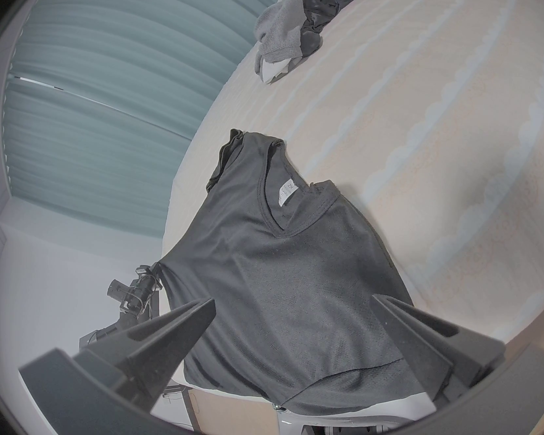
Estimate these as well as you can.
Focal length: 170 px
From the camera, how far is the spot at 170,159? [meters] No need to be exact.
about 1.56 metres

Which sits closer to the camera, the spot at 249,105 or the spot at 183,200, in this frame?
the spot at 249,105

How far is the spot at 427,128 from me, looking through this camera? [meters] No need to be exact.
about 0.10 metres

